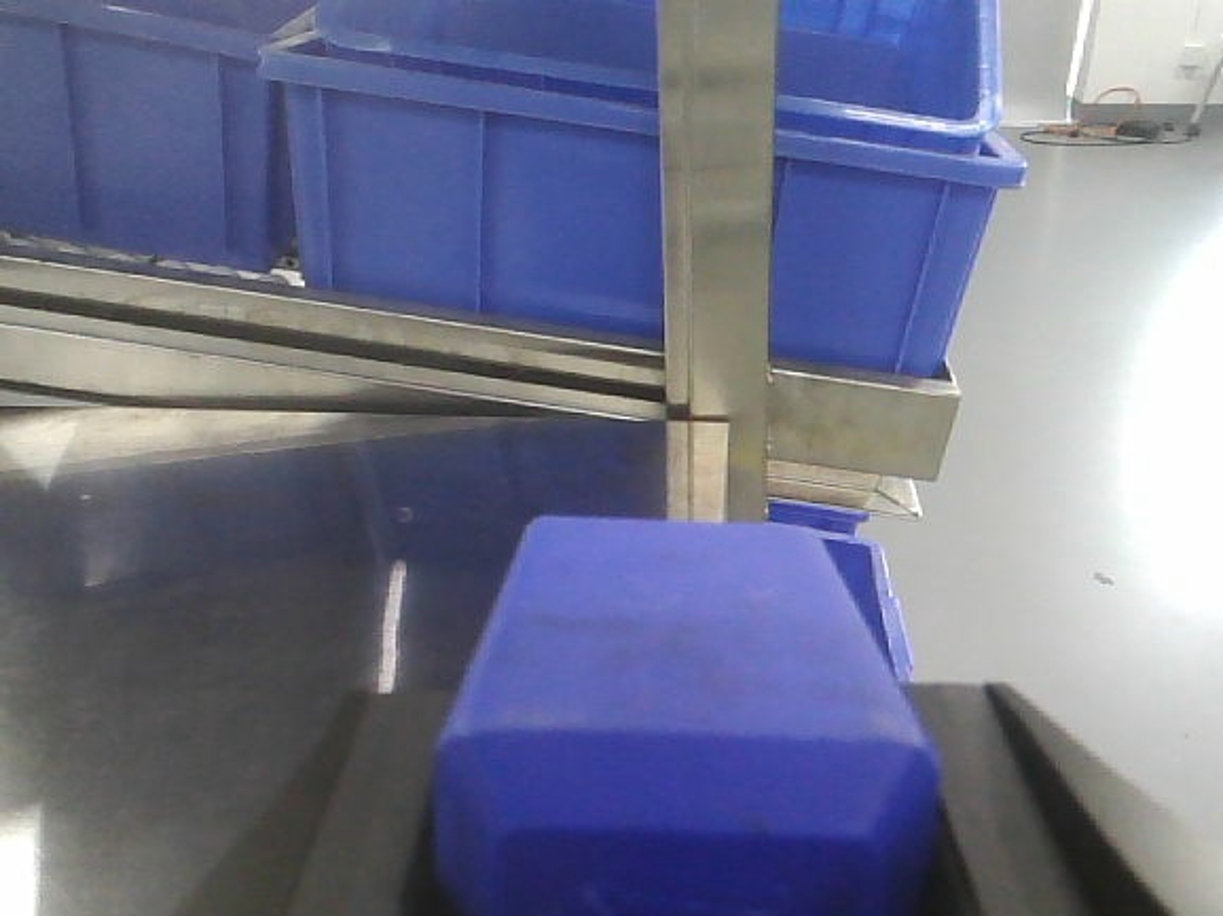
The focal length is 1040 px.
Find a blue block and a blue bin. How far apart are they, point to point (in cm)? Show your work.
Blue block: pixel (684, 752), depth ≈ 7.9 cm
Blue bin: pixel (142, 136), depth ≈ 71.9 cm
Gap across the image ≈ 44.0 cm
Depth gap = 71.9 − 7.9 = 64.0 cm
Total distance = √(gap across the image² + depth gap²) = √(44.0² + 64.0²) = 77.7 cm
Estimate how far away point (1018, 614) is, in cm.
164.4
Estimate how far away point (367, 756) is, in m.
0.094
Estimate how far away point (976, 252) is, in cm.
68.8
